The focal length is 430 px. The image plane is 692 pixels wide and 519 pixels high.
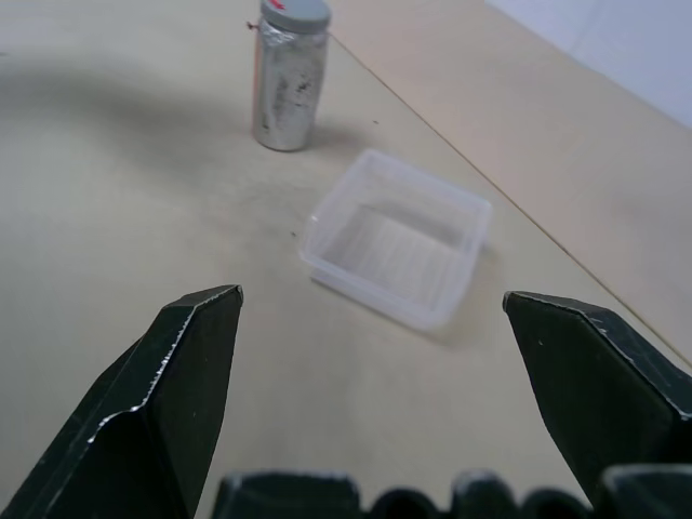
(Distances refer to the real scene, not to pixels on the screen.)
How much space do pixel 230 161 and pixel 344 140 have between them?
0.345ft

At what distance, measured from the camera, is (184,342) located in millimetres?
68

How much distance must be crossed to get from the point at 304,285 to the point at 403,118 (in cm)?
24.3

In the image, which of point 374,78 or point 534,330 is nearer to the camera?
point 534,330

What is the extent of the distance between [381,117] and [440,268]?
0.192 m

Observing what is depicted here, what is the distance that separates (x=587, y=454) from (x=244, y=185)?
11.11 inches

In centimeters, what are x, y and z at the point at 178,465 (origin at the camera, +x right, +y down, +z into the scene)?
(-2.5, 3.2, 6.5)

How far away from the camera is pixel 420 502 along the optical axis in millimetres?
52

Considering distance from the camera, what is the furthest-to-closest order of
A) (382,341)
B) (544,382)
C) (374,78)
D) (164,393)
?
(374,78) > (382,341) > (544,382) > (164,393)

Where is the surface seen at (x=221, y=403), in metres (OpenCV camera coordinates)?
(-0.025, 0.030, 0.088)

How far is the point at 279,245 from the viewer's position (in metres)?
0.284

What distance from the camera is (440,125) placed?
1.414 feet

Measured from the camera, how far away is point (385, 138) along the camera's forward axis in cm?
39.4

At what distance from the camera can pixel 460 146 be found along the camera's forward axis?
41.3 centimetres

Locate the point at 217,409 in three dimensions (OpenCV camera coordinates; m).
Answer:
(-0.025, 0.031, 0.086)

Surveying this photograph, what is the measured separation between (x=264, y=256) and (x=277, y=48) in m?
0.143

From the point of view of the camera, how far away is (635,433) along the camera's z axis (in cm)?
6.3

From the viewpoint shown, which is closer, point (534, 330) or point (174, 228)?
point (534, 330)

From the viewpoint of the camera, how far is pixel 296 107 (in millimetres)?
320

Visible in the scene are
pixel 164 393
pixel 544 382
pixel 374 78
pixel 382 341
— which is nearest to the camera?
pixel 164 393

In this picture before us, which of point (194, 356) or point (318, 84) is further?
point (318, 84)

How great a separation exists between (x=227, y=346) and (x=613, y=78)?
0.740 metres

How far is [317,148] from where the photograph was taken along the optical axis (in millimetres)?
362
